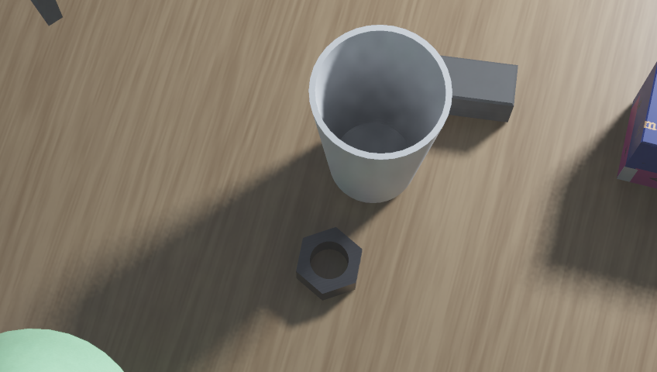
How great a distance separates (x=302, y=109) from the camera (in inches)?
31.86

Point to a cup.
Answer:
(378,108)

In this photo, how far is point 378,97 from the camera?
773 mm

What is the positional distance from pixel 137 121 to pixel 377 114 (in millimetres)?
134

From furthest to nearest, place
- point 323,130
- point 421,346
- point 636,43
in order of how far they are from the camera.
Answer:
point 636,43
point 421,346
point 323,130

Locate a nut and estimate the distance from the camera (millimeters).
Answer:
(334,243), 773 millimeters

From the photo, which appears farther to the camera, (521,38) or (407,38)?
(521,38)

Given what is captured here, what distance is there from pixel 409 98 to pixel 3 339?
298 millimetres

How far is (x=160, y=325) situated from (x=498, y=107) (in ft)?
0.71

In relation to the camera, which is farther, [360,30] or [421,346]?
[421,346]

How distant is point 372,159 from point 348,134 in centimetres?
11.6

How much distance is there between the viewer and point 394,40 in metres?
0.71

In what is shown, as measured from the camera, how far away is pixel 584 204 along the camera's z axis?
2.606 ft

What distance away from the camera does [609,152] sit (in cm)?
80.3

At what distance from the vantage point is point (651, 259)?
786 mm

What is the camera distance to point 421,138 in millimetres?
765

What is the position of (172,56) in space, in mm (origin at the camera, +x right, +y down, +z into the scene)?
(-88, -73, 818)

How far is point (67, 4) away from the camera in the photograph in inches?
32.54

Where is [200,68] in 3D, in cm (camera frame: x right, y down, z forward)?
(-7.2, -6.6, 81.6)
